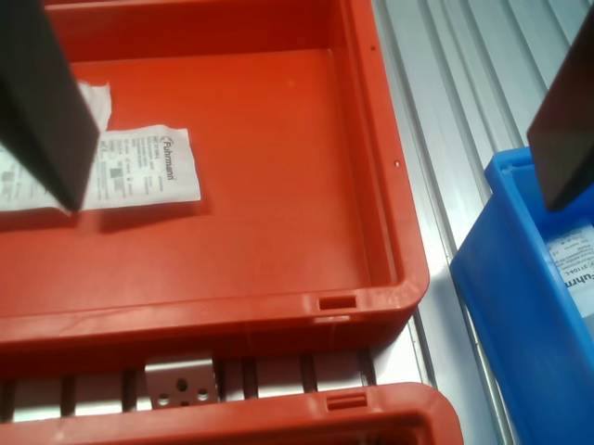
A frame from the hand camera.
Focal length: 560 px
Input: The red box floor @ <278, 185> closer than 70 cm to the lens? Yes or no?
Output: yes
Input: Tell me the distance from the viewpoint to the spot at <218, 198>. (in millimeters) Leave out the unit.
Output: 444
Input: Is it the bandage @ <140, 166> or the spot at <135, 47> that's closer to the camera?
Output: bandage @ <140, 166>
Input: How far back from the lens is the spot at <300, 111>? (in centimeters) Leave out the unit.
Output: 48.7
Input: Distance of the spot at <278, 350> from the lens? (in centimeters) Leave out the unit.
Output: 37.4
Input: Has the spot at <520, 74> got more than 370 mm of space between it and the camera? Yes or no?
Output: yes
